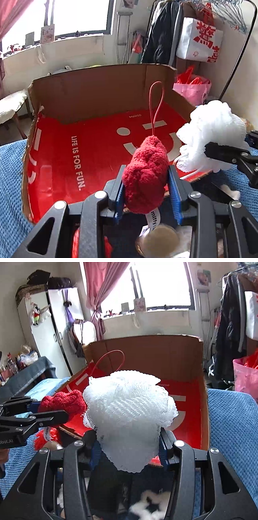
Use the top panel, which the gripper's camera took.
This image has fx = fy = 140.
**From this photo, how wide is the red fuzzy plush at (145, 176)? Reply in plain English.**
In reality, the red fuzzy plush at (145, 176) is 0.033 m wide.

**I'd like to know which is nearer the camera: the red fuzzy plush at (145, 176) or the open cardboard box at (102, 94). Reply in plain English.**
In the depth comparison of the red fuzzy plush at (145, 176) and the open cardboard box at (102, 94), the closer one is the red fuzzy plush.

